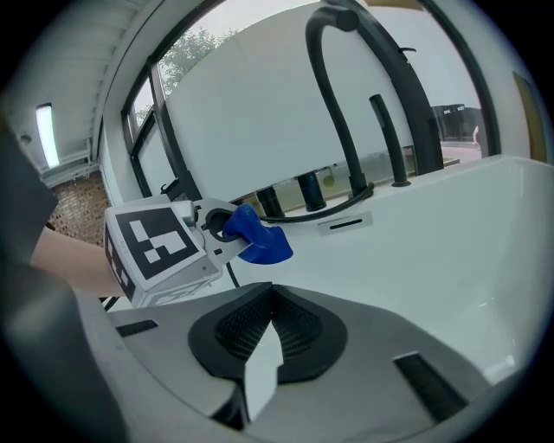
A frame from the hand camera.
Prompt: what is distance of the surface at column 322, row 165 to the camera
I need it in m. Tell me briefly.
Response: The surface at column 322, row 165 appears at a camera distance of 0.677 metres.

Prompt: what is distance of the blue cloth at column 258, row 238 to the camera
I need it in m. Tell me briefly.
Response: The blue cloth at column 258, row 238 appears at a camera distance of 0.181 metres.

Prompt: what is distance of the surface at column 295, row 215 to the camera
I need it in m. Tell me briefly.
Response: The surface at column 295, row 215 appears at a camera distance of 0.300 metres.

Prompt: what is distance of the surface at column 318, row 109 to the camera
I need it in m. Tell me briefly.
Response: The surface at column 318, row 109 appears at a camera distance of 0.550 metres.

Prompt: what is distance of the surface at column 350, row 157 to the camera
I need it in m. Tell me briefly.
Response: The surface at column 350, row 157 appears at a camera distance of 0.226 metres.

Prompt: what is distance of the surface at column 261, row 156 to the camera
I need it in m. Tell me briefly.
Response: The surface at column 261, row 156 appears at a camera distance of 0.743 metres.

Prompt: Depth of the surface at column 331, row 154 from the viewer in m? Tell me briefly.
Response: Measured from the camera, the surface at column 331, row 154 is 0.637 metres away.

